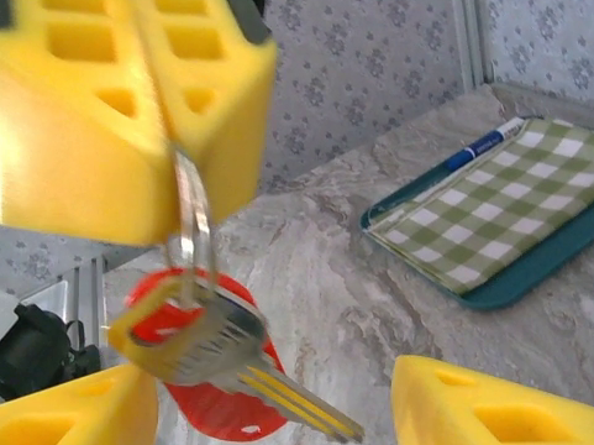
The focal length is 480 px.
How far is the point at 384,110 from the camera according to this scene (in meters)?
0.855

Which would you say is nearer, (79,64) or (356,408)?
(79,64)

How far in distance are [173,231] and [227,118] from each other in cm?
1.9

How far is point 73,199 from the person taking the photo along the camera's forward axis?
72 millimetres

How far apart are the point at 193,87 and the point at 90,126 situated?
17mm

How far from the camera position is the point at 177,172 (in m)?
0.067

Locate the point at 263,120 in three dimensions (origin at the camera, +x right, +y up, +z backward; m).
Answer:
(-0.006, 0.019, -0.090)

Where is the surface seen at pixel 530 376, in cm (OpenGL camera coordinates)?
(19.0, -12.5, -40.9)

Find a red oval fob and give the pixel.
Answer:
(224, 412)

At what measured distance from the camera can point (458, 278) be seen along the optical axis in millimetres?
496

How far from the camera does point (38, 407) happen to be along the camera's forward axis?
0.072m

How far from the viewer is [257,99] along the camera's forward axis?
0.084 meters

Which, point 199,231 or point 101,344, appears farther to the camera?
point 101,344

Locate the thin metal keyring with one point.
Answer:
(193, 218)

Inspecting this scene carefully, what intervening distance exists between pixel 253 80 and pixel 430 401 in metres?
0.058

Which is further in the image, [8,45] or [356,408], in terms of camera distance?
[356,408]

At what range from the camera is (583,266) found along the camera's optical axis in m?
0.477

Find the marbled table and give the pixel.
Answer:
(390,286)

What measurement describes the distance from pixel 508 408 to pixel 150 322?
2.20 inches

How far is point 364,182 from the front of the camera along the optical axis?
70.8 cm
